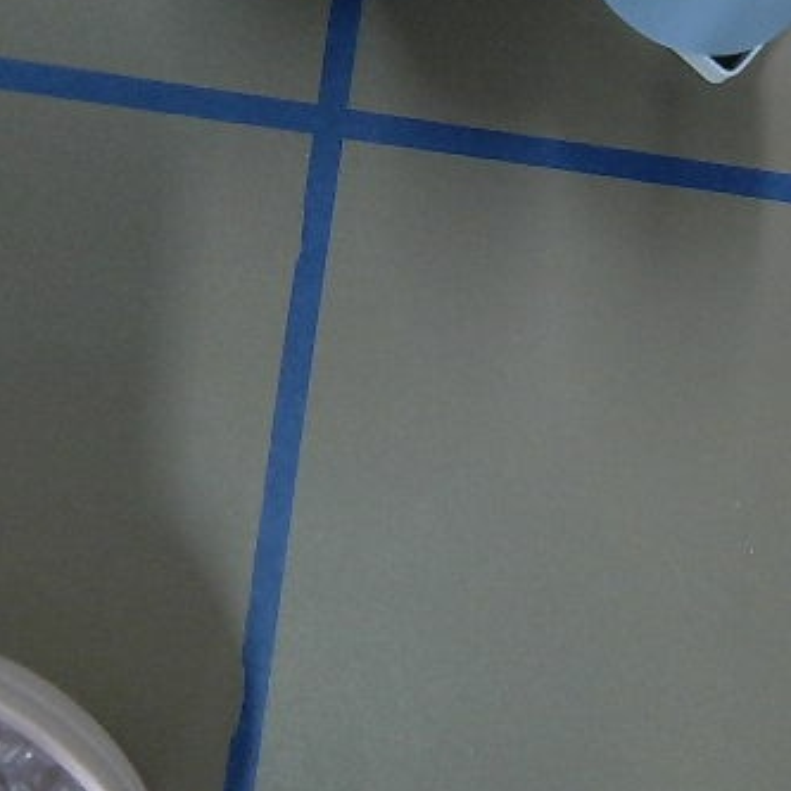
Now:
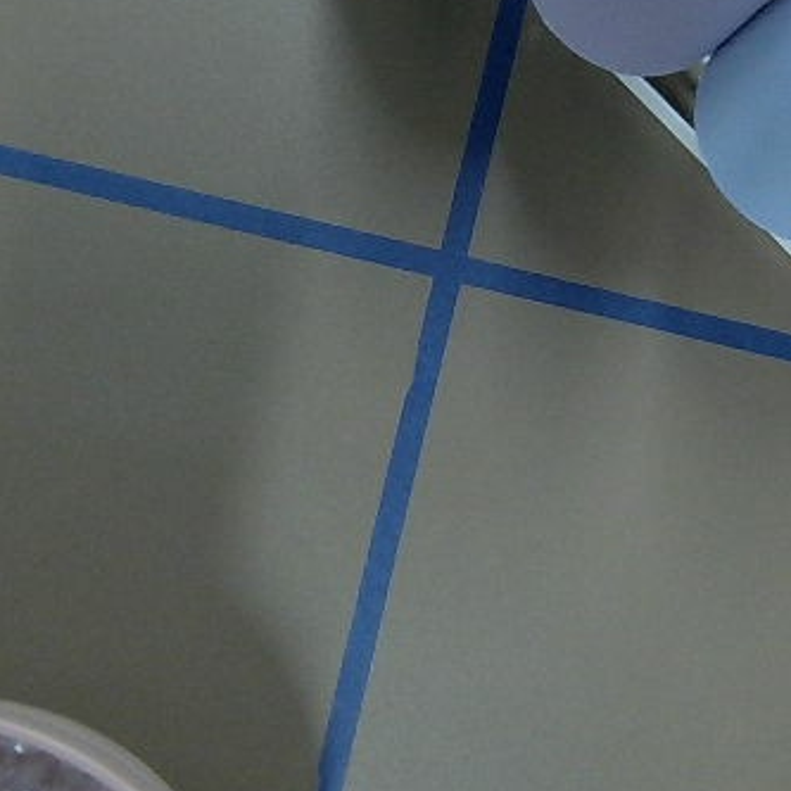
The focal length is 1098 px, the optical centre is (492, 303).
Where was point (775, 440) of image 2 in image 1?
[697, 277]
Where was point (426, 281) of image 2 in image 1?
[305, 139]
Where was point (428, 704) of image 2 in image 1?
[351, 584]
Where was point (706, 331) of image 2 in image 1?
[615, 166]
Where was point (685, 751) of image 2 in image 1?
[625, 606]
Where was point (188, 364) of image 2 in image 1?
[51, 253]
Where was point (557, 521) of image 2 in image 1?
[470, 383]
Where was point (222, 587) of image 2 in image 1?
[117, 486]
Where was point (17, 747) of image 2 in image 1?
out of view
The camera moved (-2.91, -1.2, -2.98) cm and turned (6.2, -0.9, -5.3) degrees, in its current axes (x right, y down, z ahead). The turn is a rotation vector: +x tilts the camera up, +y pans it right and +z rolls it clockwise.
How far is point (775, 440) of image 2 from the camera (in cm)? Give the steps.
In image 1: (697, 277)
Lens distortion: small
Without the rotation = (697, 277) rotated by (-6.2, 0.9, 5.3) degrees = (712, 416)
Disparity in x = 712 - 775 = -63 px
Pixels from centre = 712 - 492 = 220 px
Depth = (focal length * move right - pixels from centre * move ahead) / disparity = (1098 * (-2.91) - 220 * (-2.98)) / (-63) = (-3195.18 - (-655.6)) / (-63) = -2539.58 / (-63) = 40.3 cm
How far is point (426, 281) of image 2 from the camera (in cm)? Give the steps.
In image 1: (305, 139)
Lens distortion: small
Without the rotation = (305, 139) rotated by (-6.2, 0.9, 5.3) degrees = (335, 244)
Disparity in x = 335 - 426 = -91 px
Pixels from centre = 335 - 492 = -157 px
Depth = (focal length * move right - pixels from centre * move ahead) / disparity = (1098 * (-2.91) - (-157) * (-2.98)) / (-91) = (-3195.18 - 467.86) / (-91) = -3663.04 / (-91) = 40.3 cm
